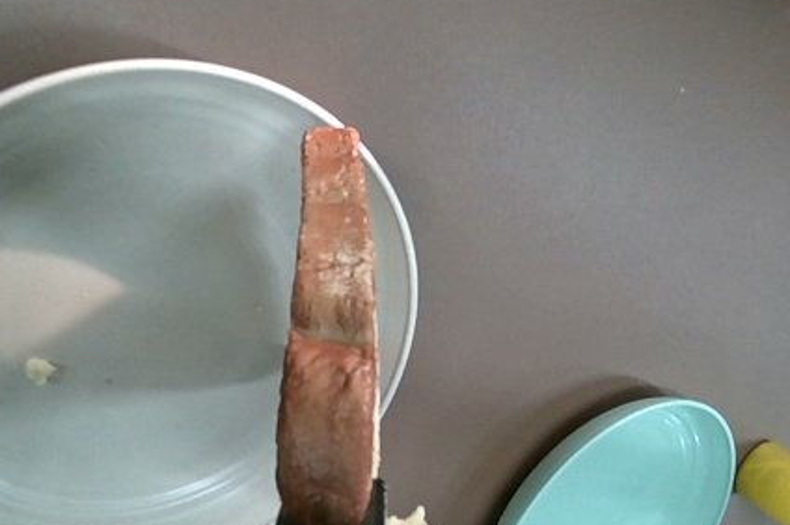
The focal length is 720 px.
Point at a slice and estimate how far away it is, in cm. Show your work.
Location: (328, 445)
Edge pixels: (290, 338), (377, 341)
Span in pixels = √((377 - 290)² + (341 - 338)²) = 87 px
Physical span ≈ 1.7 cm
Distance from the camera = focal length × physical span / span in pixels = 720 × 1.7 / 87 = 14.1 cm
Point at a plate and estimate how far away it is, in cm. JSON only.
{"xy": [97, 222], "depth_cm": 25.0}
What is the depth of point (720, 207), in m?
0.416
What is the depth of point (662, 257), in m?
0.407
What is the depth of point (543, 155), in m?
0.338
